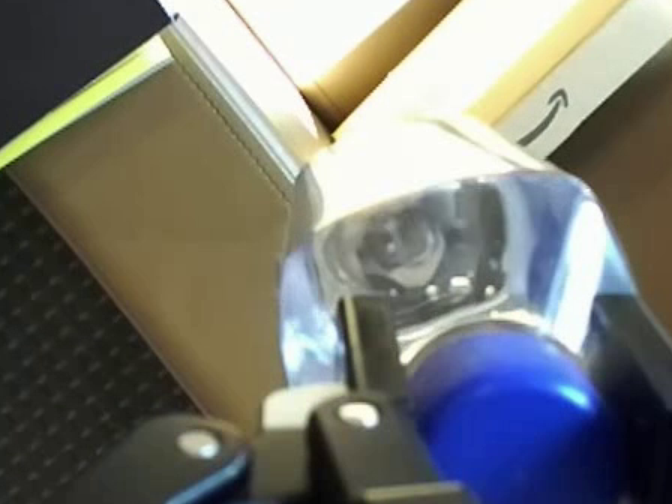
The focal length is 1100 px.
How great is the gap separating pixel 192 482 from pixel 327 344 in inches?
2.59

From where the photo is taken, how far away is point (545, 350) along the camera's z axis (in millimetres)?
157

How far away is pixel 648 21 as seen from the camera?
1.516 feet

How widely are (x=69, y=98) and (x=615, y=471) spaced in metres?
0.320

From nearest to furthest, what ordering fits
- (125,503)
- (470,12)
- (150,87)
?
(125,503) < (150,87) < (470,12)

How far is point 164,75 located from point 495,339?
1.062ft

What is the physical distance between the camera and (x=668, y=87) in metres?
0.475

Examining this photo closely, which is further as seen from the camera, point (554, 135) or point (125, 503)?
point (554, 135)

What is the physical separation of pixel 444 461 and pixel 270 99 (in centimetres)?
40.9

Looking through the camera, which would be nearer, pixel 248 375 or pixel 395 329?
pixel 395 329

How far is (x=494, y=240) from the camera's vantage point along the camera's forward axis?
17.6 centimetres

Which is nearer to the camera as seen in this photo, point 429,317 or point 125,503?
point 125,503

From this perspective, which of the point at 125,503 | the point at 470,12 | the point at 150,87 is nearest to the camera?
the point at 125,503

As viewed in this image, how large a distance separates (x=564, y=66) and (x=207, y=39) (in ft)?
0.493

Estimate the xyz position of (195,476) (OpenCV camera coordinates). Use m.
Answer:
(-0.015, 0.023, 0.113)

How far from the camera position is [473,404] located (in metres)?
0.150

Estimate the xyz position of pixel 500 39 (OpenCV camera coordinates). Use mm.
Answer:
(82, -107, 558)

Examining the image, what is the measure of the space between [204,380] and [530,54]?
0.677ft

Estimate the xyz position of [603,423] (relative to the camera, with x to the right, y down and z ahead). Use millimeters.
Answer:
(37, 24, 151)

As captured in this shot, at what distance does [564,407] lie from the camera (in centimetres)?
15.0

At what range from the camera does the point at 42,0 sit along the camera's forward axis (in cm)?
41.8

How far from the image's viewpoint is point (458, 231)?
0.177m

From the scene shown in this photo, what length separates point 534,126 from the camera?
468mm
